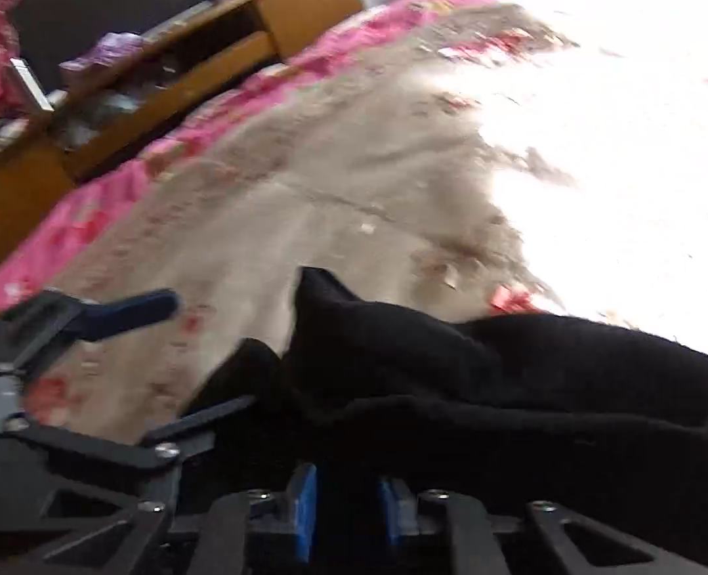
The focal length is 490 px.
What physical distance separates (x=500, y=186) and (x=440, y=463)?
0.721 feet

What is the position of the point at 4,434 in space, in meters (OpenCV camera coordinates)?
(-0.127, 0.048, 0.138)

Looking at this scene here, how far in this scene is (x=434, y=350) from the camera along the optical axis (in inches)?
5.78

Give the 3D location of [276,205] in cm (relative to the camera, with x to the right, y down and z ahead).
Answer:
(-6.0, -6.5, 38.0)

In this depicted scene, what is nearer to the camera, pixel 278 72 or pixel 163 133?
pixel 278 72

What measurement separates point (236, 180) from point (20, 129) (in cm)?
93.0

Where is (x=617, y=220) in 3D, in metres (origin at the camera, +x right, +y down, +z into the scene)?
(0.148, -0.042, 0.248)

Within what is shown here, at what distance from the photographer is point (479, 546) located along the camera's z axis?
2.71 inches

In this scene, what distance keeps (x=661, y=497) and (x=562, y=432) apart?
3.3cm

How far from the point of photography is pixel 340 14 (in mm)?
1263

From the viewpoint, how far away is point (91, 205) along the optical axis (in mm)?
598

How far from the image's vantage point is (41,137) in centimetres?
94.0

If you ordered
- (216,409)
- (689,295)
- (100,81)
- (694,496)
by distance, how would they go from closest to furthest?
(694,496)
(216,409)
(689,295)
(100,81)

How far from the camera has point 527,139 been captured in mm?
326

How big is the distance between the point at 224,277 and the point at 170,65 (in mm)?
1077

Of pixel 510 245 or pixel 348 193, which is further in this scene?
pixel 348 193

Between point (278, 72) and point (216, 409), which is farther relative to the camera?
point (278, 72)

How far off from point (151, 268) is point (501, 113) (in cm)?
32.6

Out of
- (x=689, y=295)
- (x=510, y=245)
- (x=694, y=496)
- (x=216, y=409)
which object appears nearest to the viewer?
(x=694, y=496)

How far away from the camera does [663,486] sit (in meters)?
0.10

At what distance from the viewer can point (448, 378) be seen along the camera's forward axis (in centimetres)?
14.3

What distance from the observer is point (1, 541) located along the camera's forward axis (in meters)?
0.10

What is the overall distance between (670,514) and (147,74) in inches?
52.68
